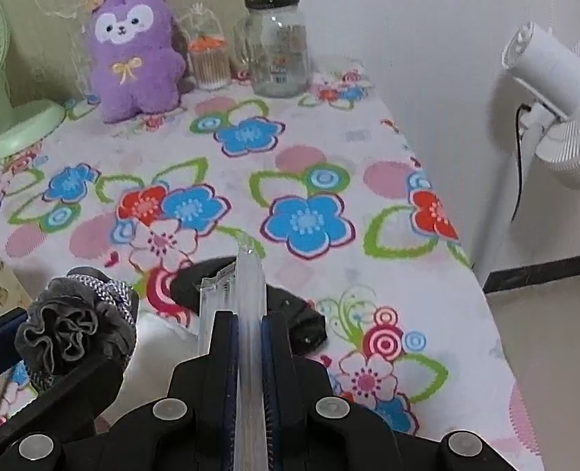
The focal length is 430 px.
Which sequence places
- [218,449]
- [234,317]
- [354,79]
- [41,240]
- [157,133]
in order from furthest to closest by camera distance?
[354,79]
[157,133]
[41,240]
[234,317]
[218,449]

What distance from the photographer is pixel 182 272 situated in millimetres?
293

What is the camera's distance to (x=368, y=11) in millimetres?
623

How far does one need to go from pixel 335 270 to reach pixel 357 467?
266mm

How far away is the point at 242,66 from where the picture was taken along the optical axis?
2.146 ft

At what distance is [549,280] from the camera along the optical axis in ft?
3.850

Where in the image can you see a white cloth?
(160, 360)

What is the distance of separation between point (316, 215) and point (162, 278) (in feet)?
0.475

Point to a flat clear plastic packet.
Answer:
(247, 284)

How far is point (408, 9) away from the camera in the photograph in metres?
0.622

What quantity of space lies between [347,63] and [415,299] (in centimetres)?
47.4

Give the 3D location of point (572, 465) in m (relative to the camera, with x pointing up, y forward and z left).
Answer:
(-0.571, 0.770, -0.718)

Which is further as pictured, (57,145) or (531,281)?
(531,281)

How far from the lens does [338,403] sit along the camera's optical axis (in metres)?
0.082

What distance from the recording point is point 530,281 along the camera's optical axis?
1.169 meters

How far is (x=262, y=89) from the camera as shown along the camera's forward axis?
22.31 inches

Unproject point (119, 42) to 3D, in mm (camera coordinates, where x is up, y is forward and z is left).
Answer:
(270, 517, 233)

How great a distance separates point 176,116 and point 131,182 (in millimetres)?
153

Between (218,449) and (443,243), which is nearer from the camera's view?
(218,449)

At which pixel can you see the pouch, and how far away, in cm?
[77, 333], 12.1 cm
